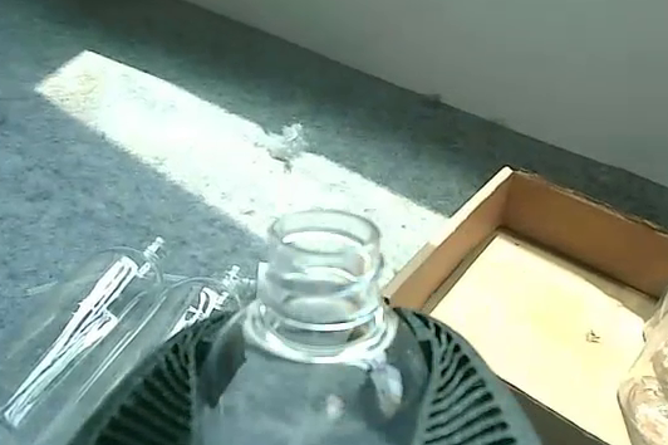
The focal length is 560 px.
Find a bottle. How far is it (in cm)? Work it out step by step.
Pixel: (313, 379)
Endpoints: (205, 362), (425, 362)
Apparent span = 425 - 205 = 220 px
Physical span ~ 4.0 cm
Distance = focal length * physical span / apparent span = 560 * 4.0 / 220 = 10.2 cm
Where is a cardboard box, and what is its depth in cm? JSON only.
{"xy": [541, 274], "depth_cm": 32.3}
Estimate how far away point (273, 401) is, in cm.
10.0
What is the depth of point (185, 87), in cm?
46.5
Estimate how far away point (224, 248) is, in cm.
31.3
